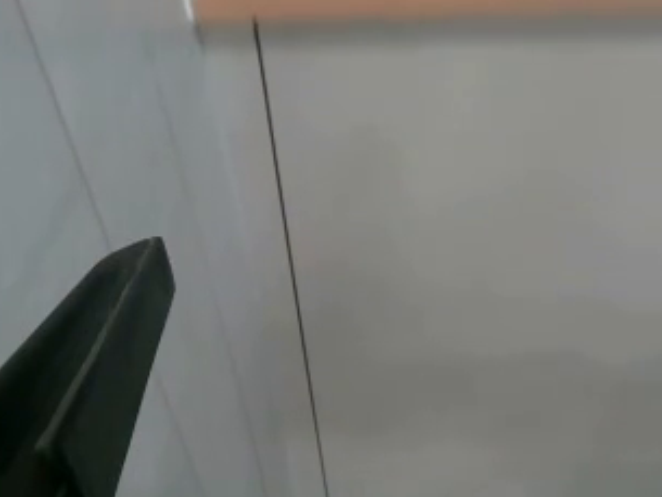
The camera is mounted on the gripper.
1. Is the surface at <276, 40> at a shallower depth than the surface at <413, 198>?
yes
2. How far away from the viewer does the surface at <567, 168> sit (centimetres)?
47.6
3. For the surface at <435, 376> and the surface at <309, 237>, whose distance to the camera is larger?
surface at <435, 376>
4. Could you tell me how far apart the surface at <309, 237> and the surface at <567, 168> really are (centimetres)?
18.8
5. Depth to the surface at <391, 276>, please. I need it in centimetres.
54.3
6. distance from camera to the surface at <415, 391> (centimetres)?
63.8
